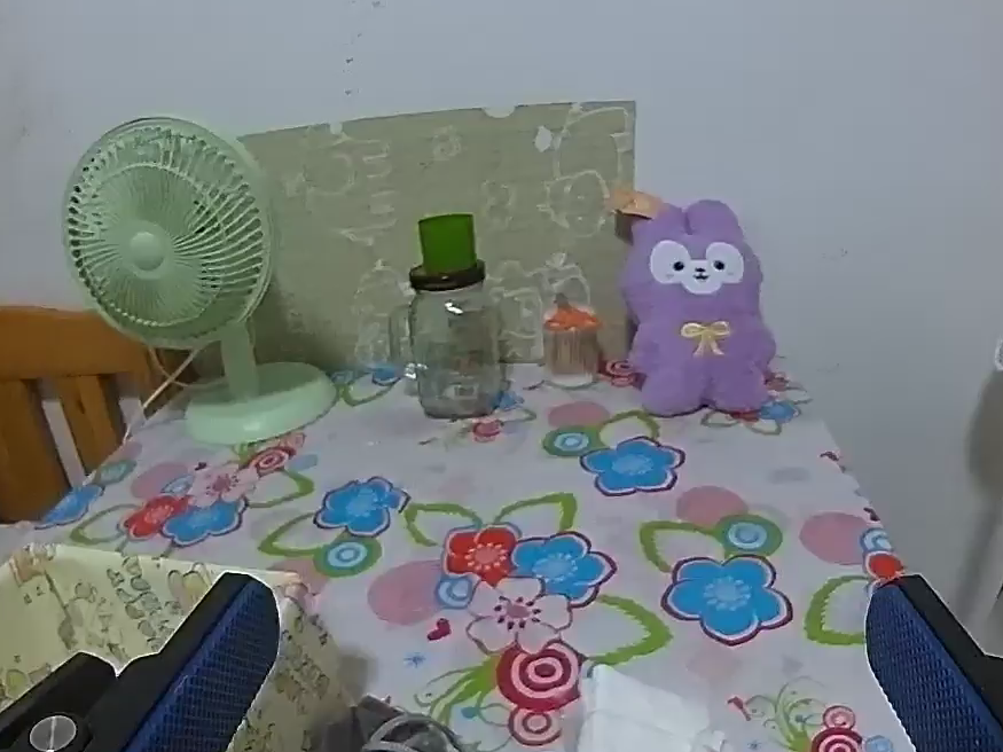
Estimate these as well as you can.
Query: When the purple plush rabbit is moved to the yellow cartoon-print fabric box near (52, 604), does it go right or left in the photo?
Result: Left
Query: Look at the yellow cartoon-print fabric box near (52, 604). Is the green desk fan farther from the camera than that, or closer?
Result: Farther
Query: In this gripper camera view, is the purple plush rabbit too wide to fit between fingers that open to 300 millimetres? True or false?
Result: False
